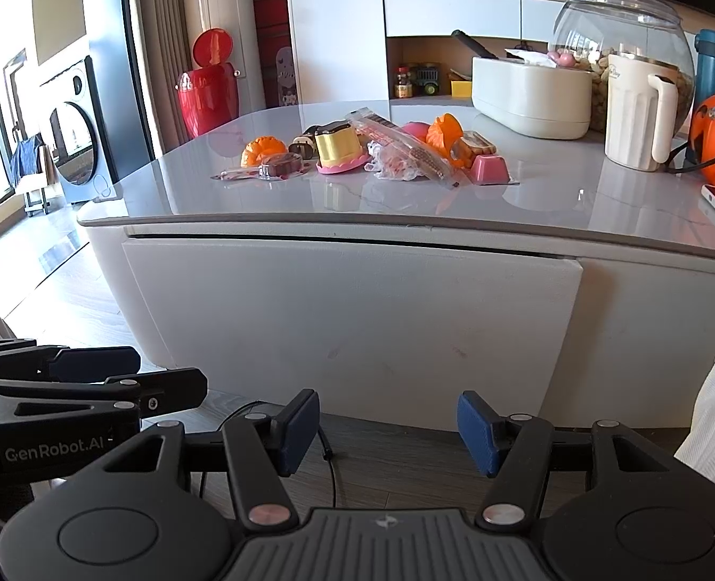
Locate the yellow pudding toy with one point. -> (338, 145)
So how far is the spot at pixel (153, 318) from the orange toy near (261, 149)? Use cm. -> 24 cm
